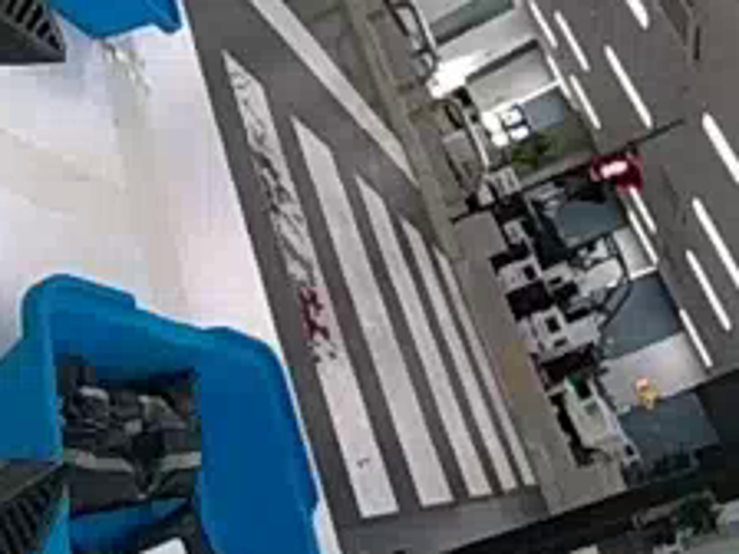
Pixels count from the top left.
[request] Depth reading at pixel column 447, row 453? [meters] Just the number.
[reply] 4.10
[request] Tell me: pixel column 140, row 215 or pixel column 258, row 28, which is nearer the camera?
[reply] pixel column 140, row 215
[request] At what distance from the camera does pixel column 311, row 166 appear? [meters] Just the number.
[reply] 3.92
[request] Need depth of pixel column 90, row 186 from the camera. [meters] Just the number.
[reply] 0.53
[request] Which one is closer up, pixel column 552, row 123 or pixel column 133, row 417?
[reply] pixel column 133, row 417
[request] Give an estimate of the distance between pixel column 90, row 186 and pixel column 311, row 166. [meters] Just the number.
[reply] 3.43
